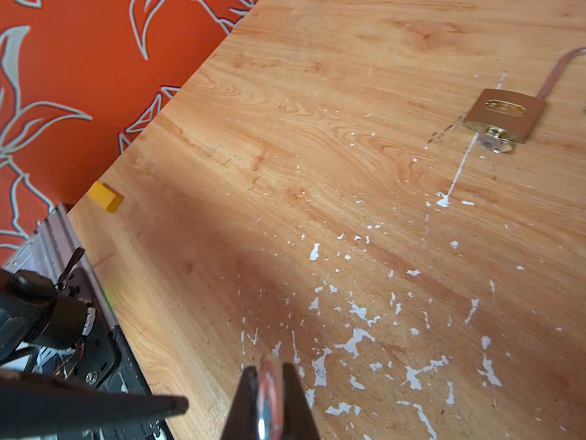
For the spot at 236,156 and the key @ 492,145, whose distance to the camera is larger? the spot at 236,156
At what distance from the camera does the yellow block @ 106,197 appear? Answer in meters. approx. 0.55 m
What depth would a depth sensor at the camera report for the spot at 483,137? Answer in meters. approx. 0.34 m
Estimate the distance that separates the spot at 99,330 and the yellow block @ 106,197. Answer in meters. approx. 0.23 m
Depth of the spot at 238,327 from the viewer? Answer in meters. approx. 0.35 m
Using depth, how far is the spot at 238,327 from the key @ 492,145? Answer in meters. approx. 0.32 m
